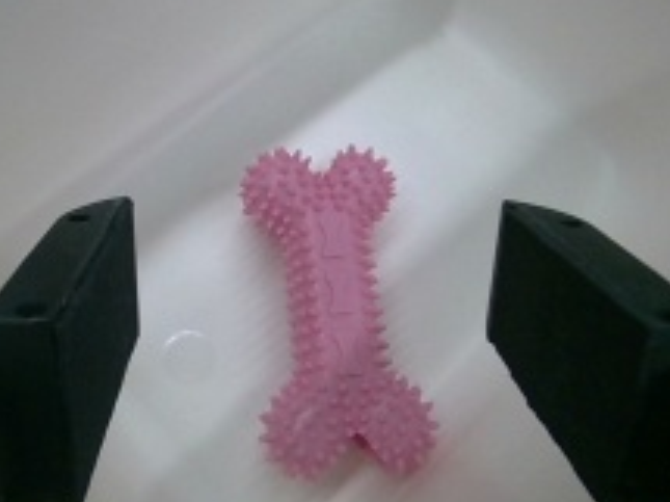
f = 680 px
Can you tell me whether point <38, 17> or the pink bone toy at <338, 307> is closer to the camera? Pretty sure it's point <38, 17>.
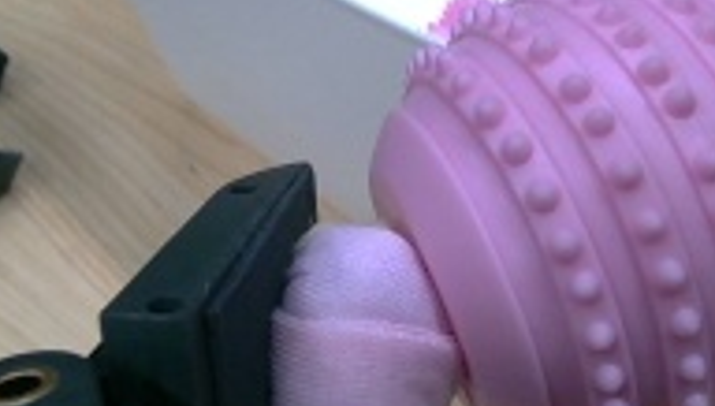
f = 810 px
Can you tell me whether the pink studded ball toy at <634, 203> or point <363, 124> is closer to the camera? Pretty sure it's the pink studded ball toy at <634, 203>.
